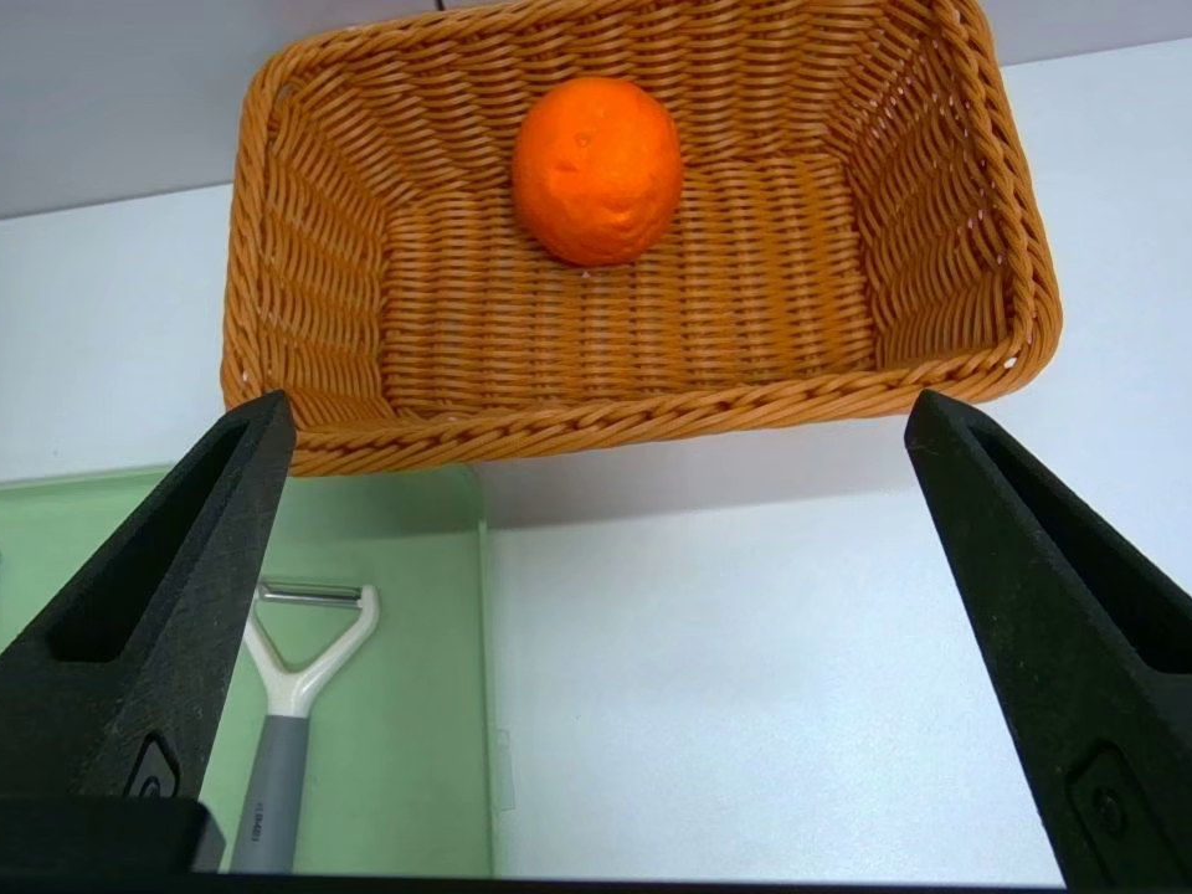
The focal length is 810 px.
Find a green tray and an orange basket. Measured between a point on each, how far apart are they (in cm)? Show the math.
Green tray: pixel (386, 529), depth ≈ 36.8 cm
Orange basket: pixel (844, 287), depth ≈ 35.5 cm
Gap in the image plane ≈ 23.1 cm
Depth gap = 36.8 - 35.5 = 1.3 cm
Total distance = √(gap in the image plane² + depth gap²) = √(23.1² + 1.3²) = 23.1 cm
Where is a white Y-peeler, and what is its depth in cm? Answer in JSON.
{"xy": [270, 815], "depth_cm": 31.7}
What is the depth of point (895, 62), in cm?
32.7
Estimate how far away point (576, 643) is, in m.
0.342
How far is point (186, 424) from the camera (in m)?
0.407
